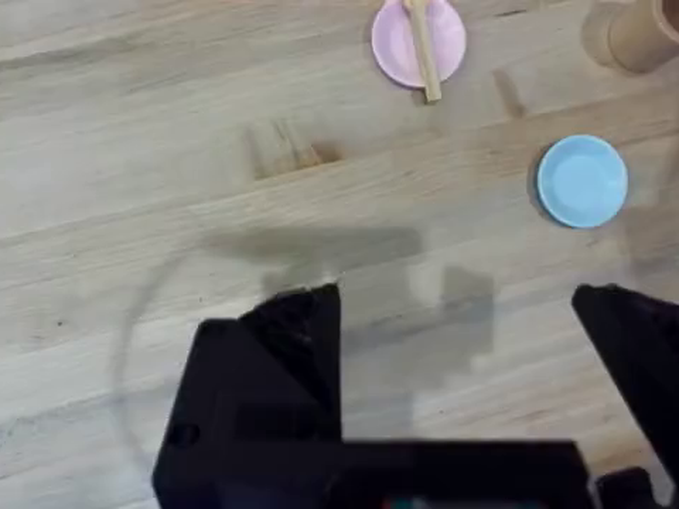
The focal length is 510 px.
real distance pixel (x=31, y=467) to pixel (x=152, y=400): 0.102 m
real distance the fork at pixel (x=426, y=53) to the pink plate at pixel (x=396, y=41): 0.027 m
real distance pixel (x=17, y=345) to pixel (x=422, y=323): 0.321 m
